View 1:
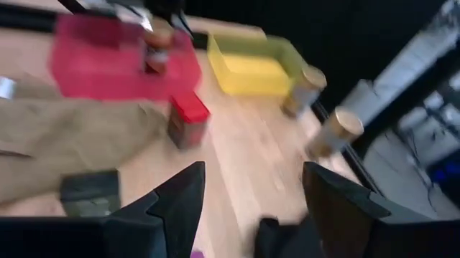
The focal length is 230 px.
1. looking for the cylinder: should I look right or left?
Right.
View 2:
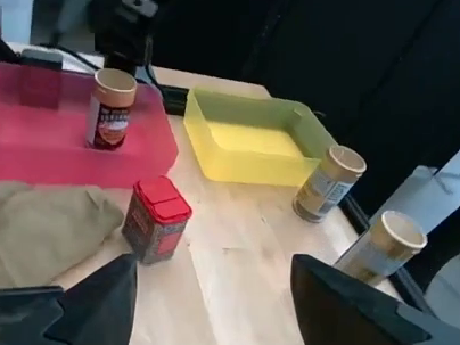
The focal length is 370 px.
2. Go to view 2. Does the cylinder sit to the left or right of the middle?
Left.
